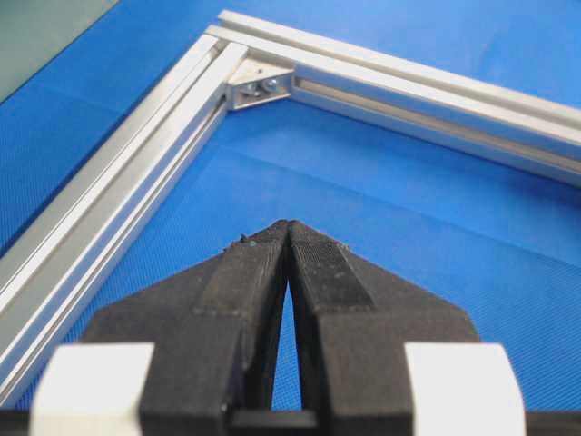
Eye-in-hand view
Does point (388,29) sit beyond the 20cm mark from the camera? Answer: yes
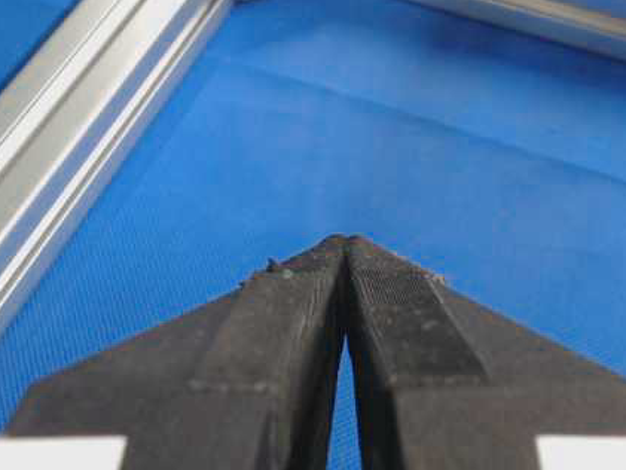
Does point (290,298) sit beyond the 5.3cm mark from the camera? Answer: yes
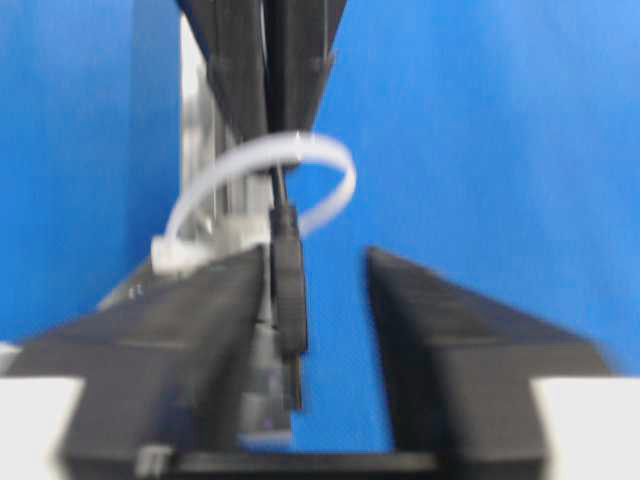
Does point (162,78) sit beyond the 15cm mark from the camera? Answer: yes
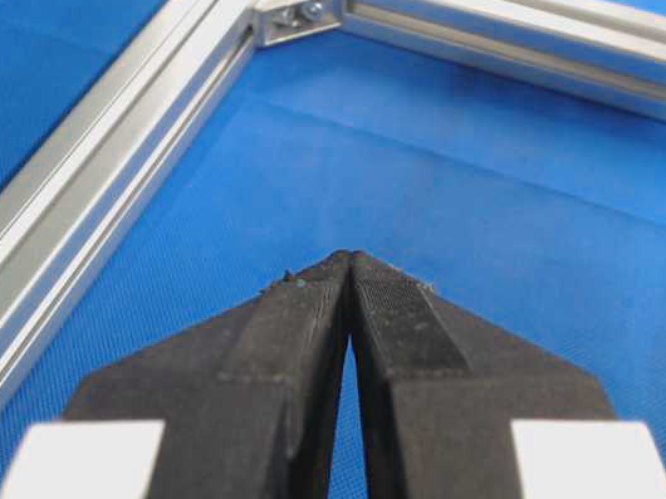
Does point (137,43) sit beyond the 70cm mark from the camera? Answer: no
